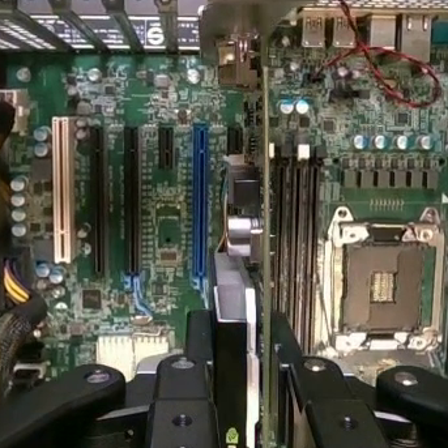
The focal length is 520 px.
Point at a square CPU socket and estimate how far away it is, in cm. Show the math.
Position in the image: (384, 273)
Endpoints: (381, 331), (387, 244)
Apparent span = sqrt((387 - 381)^2 + (331 - 244)^2) = 87 px
Actual span: about 5.6 cm
Distance = focal length * actual span / apparent span = 520 * 5.6 / 87 = 33.5 cm
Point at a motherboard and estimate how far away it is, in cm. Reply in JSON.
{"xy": [137, 152], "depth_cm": 30.0}
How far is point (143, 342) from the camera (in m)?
0.32
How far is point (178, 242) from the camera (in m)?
0.32
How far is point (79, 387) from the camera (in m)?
0.10
